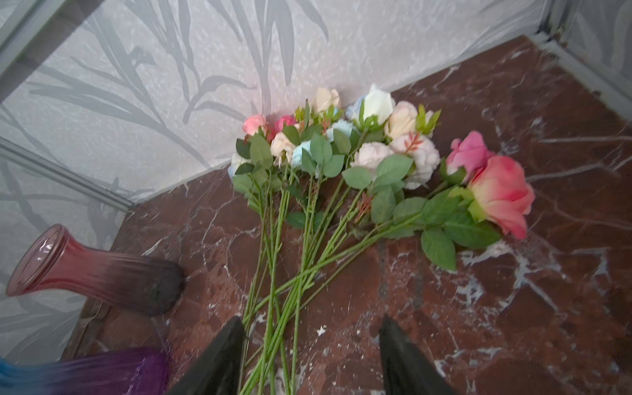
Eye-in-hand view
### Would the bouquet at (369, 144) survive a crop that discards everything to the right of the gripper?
No

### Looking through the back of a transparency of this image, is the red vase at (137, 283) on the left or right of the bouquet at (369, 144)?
Right

